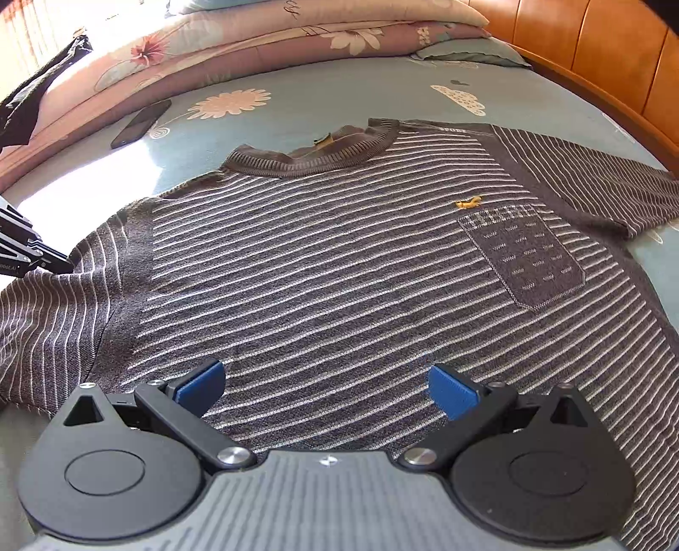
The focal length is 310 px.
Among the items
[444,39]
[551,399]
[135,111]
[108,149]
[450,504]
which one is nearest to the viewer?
[450,504]

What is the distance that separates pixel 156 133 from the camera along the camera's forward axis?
1.396 feet

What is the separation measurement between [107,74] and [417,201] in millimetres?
706

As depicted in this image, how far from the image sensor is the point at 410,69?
1.798ft

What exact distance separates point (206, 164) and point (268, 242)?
167 millimetres

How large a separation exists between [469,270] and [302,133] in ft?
0.881

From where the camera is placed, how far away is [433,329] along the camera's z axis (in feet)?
0.654

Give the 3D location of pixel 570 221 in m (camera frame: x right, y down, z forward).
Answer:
(0.247, -0.072, 0.248)

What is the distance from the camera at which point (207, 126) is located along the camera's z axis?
40.9 cm

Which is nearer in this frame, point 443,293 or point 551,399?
point 551,399

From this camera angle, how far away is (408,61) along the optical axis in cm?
60.5

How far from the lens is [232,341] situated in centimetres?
20.1

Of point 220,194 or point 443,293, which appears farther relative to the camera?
point 220,194

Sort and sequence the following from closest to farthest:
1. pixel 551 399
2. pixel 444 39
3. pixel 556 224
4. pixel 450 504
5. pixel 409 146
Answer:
pixel 450 504 < pixel 551 399 < pixel 556 224 < pixel 409 146 < pixel 444 39

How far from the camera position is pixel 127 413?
0.070m

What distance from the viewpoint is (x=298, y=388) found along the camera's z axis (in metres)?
0.183

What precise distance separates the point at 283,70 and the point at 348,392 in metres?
0.701

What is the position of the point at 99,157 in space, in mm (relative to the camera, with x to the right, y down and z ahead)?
(-405, -236, 413)

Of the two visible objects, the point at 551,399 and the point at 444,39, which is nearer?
the point at 551,399

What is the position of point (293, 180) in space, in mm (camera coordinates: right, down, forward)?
(-34, -107, 292)

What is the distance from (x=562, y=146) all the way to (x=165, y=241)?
0.536m

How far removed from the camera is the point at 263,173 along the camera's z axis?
30.1 cm

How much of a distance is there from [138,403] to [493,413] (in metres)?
0.094
